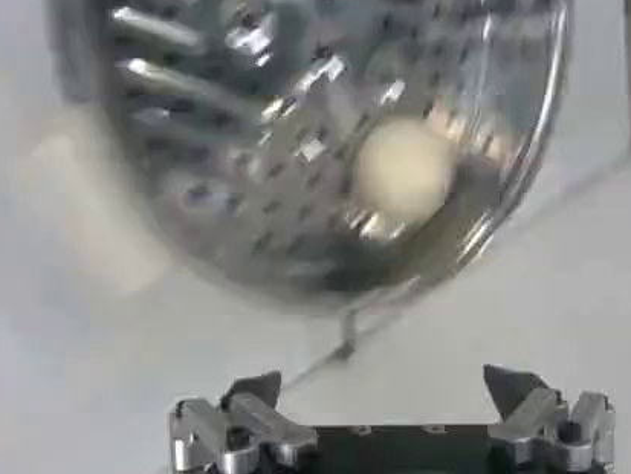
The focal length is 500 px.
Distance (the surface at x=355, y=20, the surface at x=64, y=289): 307 mm.
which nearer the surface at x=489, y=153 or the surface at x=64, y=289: The surface at x=489, y=153.
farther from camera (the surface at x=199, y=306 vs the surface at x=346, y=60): The surface at x=199, y=306.
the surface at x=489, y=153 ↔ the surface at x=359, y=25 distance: 127 mm.
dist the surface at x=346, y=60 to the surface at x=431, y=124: 73 mm.
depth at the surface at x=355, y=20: 326 mm.
